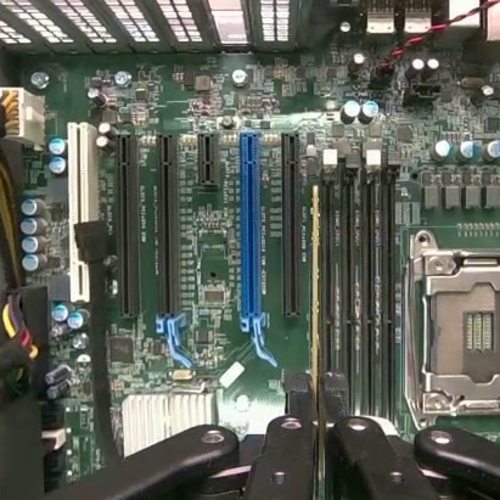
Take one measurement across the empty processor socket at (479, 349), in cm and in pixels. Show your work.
Real size ~ 8.3 cm
Opposite edges: (479, 251), (479, 414)
Size in the image = 414 - 251 = 163 px
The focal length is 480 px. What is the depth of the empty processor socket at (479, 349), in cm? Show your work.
Distance = focal length * real size / size in the image = 480 * 8.3 / 163 = 24.4 cm
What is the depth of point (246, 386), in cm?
24.6
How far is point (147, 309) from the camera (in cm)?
24.5
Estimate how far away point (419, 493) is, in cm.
7.9
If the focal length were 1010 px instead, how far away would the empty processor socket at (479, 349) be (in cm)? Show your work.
Distance = focal length * real size / size in the image = 1010 * 8.3 / 163 = 51.4 cm
